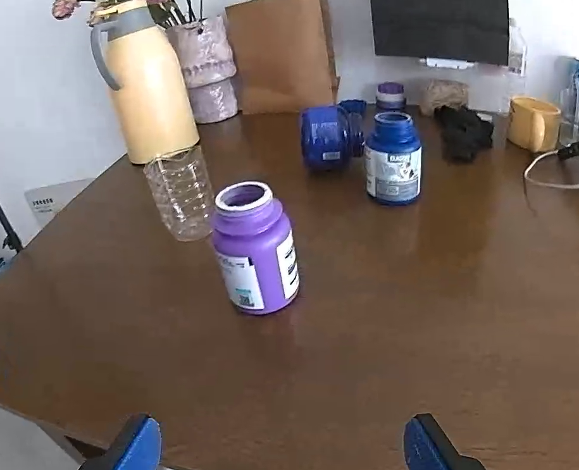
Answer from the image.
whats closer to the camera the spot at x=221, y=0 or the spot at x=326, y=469 The spot at x=326, y=469, I think.
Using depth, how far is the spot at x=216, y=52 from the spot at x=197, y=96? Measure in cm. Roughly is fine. approx 11 cm
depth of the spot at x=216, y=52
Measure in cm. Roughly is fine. About 73 cm from the camera.
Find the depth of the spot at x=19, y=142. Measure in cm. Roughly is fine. Close to 110 cm.
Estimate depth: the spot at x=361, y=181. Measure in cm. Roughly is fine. Depth: 48 cm.
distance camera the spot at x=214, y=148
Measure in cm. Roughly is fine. The spot at x=214, y=148 sits about 67 cm away.
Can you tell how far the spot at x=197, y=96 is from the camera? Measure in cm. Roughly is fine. Around 79 cm.
